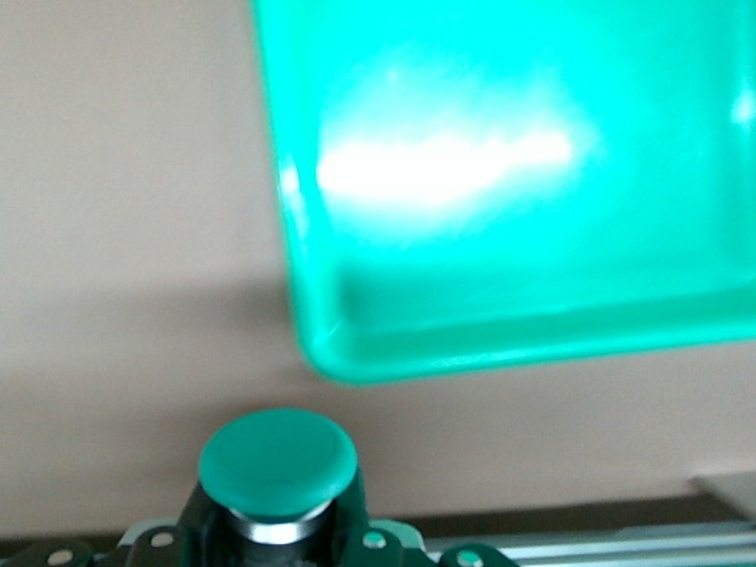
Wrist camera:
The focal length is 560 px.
In the image, to move the green button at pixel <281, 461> to the green tray at pixel <527, 138>, is the direction down or up?
Up.

Pretend the robot grabs the green button and brings it to the green tray at pixel <527, 138>. Does the gripper carry it left or right in the frame?
Right.

Would the robot find the green button too wide for its fingers, which open to 1 inch? Answer yes or no.
Yes.

relative to the camera, is the green button farther or closer than the green tray at pixel <527, 138>?
Closer.

